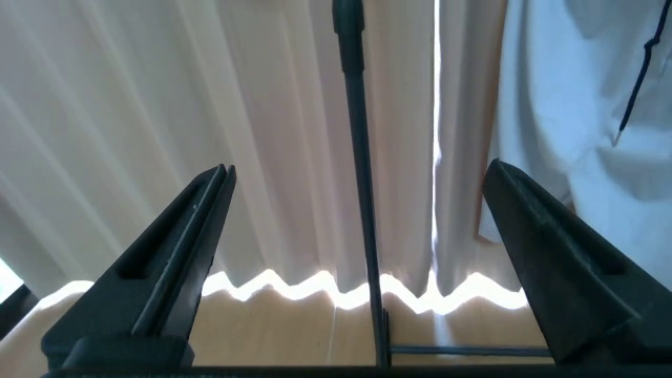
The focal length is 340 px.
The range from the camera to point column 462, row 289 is 947 millimeters.
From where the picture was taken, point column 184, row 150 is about 780 millimeters away.
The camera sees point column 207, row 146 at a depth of 788 millimeters.
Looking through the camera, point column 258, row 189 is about 840 millimeters away.
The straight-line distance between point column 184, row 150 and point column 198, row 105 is 119 millimeters.
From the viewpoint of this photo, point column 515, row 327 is 868 millimeters away.
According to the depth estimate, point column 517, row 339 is 843 millimeters from the camera.
